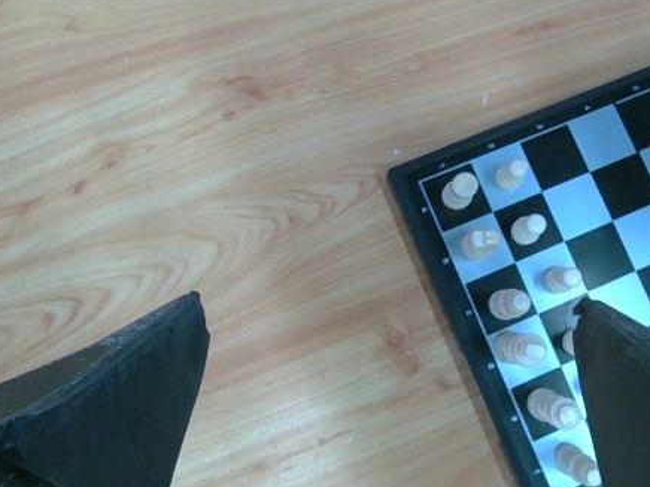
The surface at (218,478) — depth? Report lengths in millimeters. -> Around 369 mm.
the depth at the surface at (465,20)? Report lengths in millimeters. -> Around 395 mm.
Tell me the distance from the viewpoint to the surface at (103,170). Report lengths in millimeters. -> Around 394 mm.
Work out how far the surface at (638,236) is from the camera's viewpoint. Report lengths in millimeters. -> Around 356 mm.
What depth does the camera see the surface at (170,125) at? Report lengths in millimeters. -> Around 396 mm.
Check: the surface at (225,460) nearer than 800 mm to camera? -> Yes.
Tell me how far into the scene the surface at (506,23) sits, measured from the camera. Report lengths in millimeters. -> Around 394 mm.
